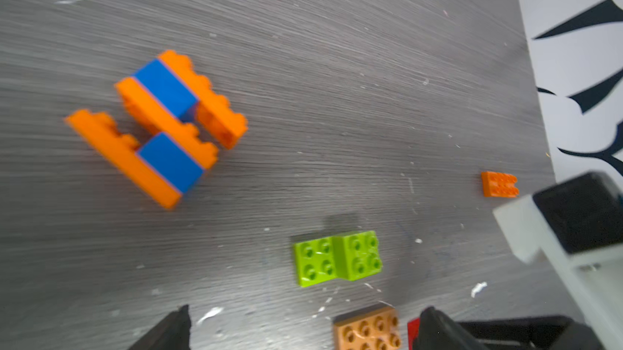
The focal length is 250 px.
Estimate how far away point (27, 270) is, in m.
0.132
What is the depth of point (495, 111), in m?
0.391
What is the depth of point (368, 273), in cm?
19.4
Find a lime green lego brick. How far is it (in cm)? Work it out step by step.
Position in the image: (357, 258)
Opposite edges: (335, 259), (378, 253)
Span in the image = √((378 − 335)² + (259 − 253)²) = 43 px
True span ≈ 3.5 cm
Distance = focal length × true span / span in the image = 250 × 3.5 / 43 = 20.3 cm
